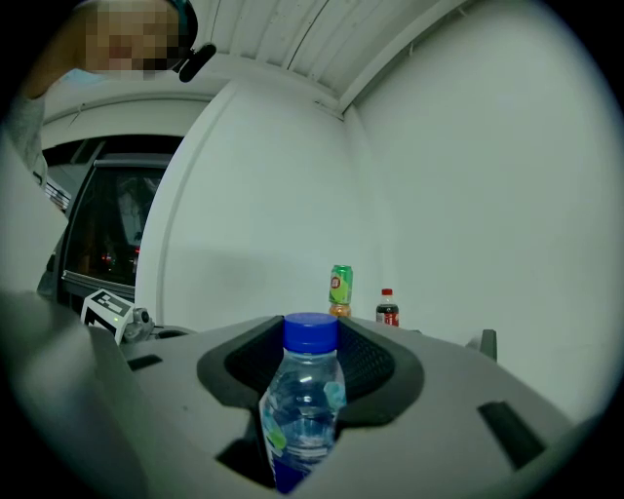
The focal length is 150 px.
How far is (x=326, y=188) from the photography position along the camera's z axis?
804 mm

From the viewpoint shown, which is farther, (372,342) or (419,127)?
(419,127)

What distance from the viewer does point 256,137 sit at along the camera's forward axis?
0.672 m

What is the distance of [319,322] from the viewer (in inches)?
3.92

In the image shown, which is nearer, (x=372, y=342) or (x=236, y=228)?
(x=372, y=342)

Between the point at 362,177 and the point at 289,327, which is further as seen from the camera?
the point at 362,177

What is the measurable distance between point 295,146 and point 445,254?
0.945 m

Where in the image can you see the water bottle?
(300, 414)

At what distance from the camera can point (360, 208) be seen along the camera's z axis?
86.7cm

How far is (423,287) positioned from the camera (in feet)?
1.777

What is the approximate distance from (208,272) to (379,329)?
57.1 centimetres

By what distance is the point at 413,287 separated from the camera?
580 mm

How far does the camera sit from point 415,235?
1.978ft

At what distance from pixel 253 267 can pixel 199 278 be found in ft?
0.665

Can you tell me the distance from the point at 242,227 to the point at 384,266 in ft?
2.206

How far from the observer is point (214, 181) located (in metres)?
0.536

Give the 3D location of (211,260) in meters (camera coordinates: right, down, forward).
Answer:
(-0.369, 0.048, 0.480)

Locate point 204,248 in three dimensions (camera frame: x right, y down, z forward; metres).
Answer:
(-0.398, 0.001, 0.478)
